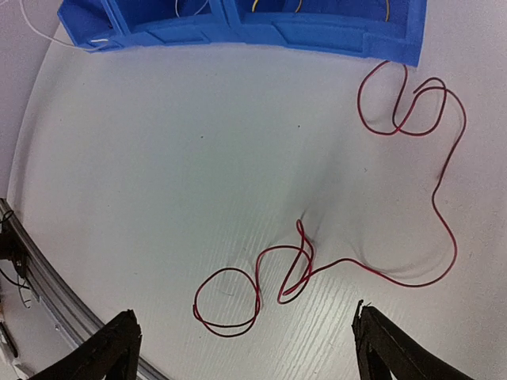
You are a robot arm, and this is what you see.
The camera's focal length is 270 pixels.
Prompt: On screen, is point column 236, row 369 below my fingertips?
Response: Yep

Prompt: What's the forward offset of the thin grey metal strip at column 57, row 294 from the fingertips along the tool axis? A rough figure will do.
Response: 19 cm

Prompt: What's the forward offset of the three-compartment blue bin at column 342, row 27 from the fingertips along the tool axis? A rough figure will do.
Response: 13 cm

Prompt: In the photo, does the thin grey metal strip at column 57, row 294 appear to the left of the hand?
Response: Yep

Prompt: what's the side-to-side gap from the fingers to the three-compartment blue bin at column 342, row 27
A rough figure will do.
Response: Right 7 cm

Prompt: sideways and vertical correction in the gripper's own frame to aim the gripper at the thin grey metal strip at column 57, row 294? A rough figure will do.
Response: Left 33 cm, down 24 cm

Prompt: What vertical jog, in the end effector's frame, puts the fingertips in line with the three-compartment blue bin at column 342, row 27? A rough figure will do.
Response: Up 12 cm

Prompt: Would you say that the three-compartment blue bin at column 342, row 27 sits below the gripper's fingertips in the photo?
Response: Nope

